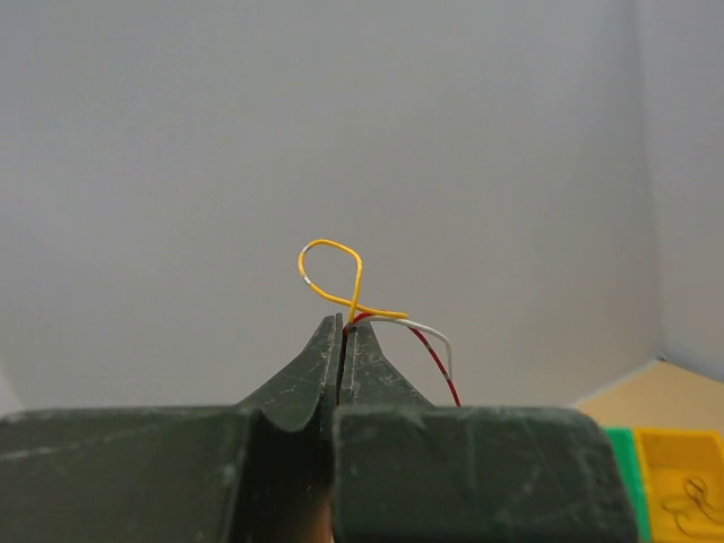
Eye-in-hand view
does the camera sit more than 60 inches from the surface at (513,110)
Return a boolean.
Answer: false
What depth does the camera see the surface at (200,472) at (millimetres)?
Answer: It's about 31 millimetres away.
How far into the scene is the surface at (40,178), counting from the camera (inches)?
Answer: 21.5 inches or so.
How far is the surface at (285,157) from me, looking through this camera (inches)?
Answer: Estimated at 25.8 inches.
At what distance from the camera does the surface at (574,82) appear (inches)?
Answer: Estimated at 31.6 inches.
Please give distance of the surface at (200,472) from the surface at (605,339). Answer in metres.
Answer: 1.084 metres
